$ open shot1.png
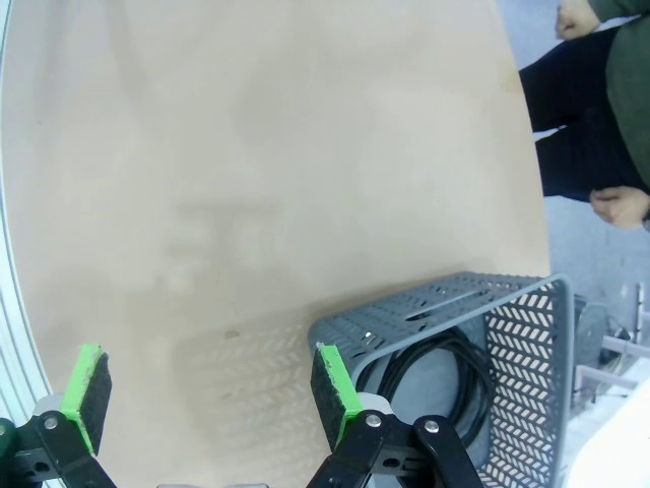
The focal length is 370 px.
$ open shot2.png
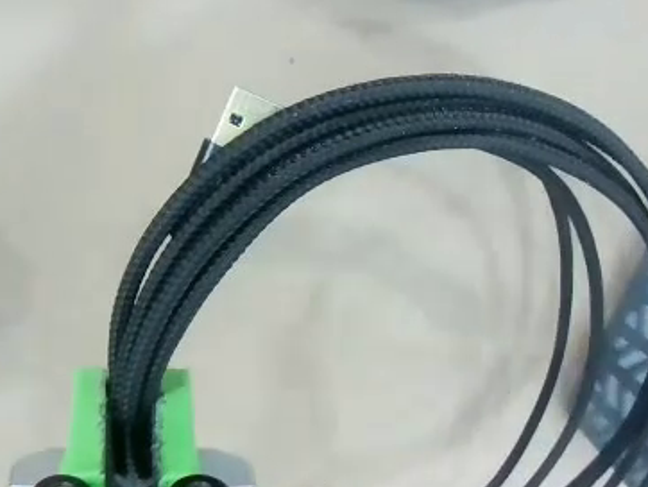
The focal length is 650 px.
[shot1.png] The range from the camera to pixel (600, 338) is 1.113 m.
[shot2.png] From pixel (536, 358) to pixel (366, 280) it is 0.082 m.
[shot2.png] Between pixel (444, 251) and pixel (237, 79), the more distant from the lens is pixel (444, 251).
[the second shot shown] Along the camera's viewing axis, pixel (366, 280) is 0.211 m out.
